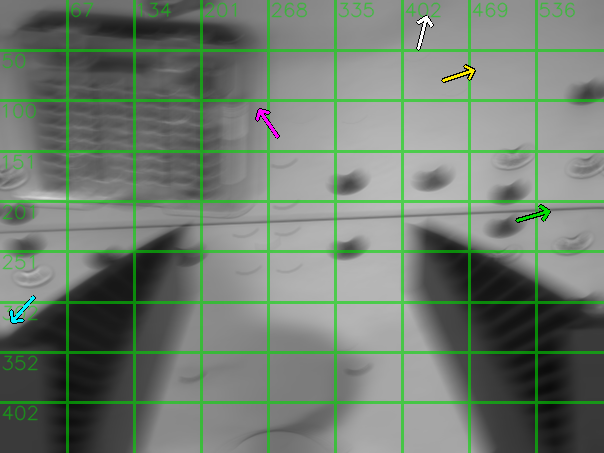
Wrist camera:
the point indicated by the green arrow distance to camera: 0.48m
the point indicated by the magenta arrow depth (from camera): 0.44m
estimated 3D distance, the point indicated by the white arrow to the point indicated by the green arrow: 0.19m
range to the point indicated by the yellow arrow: 0.43m
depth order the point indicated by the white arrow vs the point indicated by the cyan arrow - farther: The point indicated by the cyan arrow
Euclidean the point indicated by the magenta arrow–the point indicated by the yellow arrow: 0.17m
